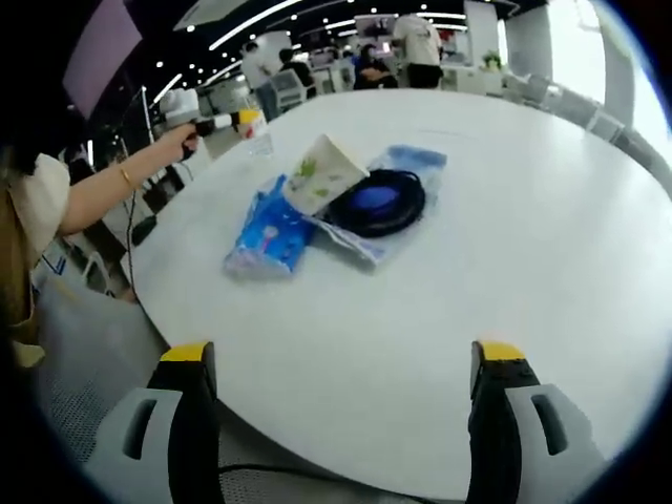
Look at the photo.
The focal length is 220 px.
I need the depth offset of point (370, 92) relative to point (410, 423), please. Roughly is fine.
71 cm more distance.

distance camera point (400, 190)
Roughly is fine.
Roughly 26 cm from the viewpoint.

How far away from the viewer does point (425, 401) sit? Roughly is fine.
That's 12 cm.

Give the 3D distance separating point (425, 401) and point (370, 92). Roughly is fine.
It's about 108 cm.

Depth to point (341, 387), please. Roughly is fine.
It's roughly 15 cm from the lens.

camera distance: point (260, 351) less than point (327, 58)?
yes

